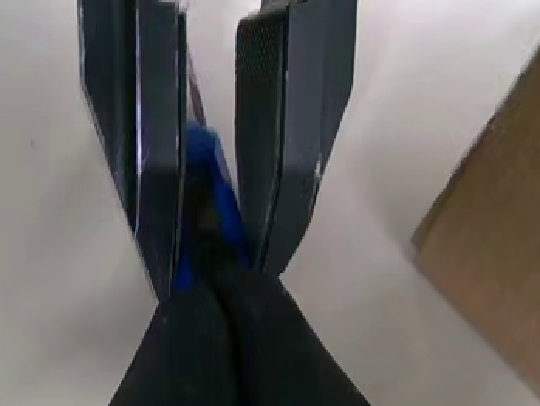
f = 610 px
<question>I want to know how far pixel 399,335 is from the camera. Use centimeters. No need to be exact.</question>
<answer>12 cm</answer>
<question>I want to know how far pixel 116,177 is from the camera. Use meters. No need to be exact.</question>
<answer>0.09 m</answer>
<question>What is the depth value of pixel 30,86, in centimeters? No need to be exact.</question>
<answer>15 cm</answer>
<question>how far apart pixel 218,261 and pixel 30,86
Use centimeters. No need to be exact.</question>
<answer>8 cm</answer>
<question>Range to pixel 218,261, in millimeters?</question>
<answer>102 mm</answer>
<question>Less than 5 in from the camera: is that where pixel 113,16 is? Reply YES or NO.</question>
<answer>YES</answer>
